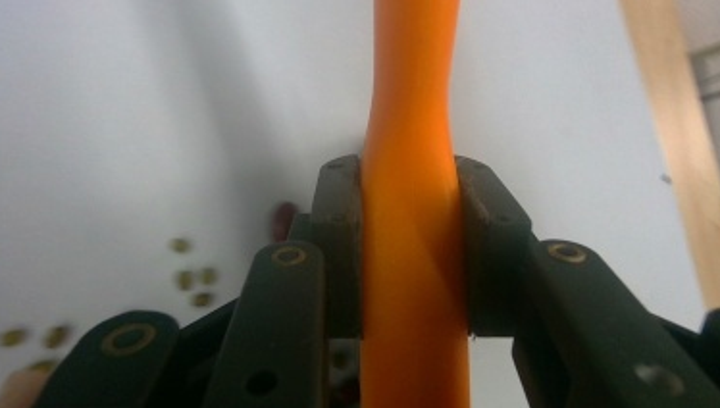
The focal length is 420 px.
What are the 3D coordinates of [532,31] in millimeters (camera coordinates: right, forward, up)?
(84, 200, 84)

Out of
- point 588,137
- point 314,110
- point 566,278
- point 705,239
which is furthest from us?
point 705,239

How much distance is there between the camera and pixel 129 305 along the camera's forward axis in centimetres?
11.9

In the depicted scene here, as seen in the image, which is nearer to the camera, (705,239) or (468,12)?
(468,12)

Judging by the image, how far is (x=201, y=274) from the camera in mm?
127

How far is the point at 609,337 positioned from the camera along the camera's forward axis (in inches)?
2.07

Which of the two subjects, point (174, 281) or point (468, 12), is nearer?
point (174, 281)

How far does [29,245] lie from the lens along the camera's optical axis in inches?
4.34

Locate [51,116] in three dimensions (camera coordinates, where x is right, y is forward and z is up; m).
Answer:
(-0.083, 0.113, 0.024)

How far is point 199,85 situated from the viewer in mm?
130

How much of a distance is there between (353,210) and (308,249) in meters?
0.011

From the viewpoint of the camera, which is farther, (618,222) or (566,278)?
(618,222)

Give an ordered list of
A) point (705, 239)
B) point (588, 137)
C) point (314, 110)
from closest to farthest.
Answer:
point (314, 110), point (588, 137), point (705, 239)

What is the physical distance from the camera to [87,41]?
0.387 ft

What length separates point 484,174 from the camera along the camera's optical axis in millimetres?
92

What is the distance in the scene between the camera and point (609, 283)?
2.49 inches

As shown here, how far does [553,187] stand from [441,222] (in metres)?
0.144

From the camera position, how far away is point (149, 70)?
0.124m

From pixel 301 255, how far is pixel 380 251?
0.016 meters

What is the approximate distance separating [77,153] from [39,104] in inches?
0.60

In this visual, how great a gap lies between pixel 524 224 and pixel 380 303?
0.030 metres

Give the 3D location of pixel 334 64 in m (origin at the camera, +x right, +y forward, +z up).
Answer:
(-0.009, 0.151, 0.051)

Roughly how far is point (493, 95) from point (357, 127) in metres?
0.072
